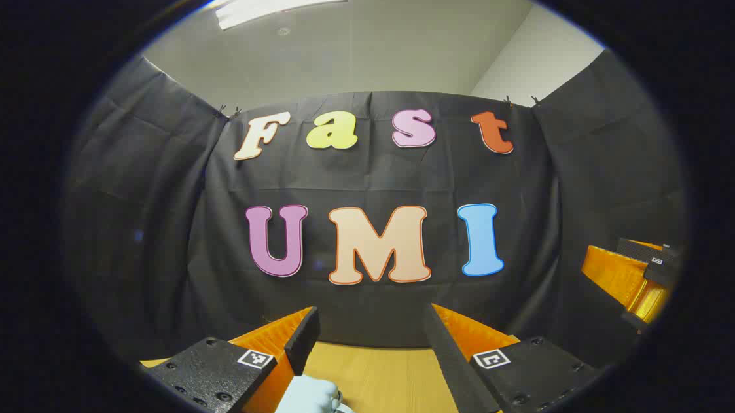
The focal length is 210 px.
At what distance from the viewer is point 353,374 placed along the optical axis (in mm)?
440

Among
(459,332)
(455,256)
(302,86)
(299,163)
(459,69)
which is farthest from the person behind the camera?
(302,86)

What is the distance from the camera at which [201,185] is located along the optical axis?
2.780 ft

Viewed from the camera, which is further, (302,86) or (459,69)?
(302,86)

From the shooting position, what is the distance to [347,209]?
729mm

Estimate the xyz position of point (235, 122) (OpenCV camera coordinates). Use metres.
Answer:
(-0.783, -0.579, 0.967)

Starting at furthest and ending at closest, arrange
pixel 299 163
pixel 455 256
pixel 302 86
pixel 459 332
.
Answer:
pixel 302 86
pixel 299 163
pixel 455 256
pixel 459 332

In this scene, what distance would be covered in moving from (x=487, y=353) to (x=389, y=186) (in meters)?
0.706

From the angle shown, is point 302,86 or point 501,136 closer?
point 501,136

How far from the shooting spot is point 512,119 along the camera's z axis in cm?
78.2

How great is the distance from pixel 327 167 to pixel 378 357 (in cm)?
83.6

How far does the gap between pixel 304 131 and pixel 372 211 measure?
536 millimetres

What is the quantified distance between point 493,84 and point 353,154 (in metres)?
1.761

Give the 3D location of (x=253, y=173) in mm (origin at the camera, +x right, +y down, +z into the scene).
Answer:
(-514, -173, 838)

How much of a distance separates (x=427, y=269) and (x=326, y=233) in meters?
0.376

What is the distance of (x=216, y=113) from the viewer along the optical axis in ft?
3.037

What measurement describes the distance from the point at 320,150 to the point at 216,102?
8.250 feet

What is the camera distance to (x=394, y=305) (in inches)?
25.29

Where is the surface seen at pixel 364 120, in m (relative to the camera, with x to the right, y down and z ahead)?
(-0.014, -0.434, 0.855)

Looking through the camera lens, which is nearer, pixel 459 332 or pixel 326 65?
pixel 459 332

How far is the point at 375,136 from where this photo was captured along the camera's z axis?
32.64 inches

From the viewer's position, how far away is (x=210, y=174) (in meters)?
0.857

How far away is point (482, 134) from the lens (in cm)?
76.8
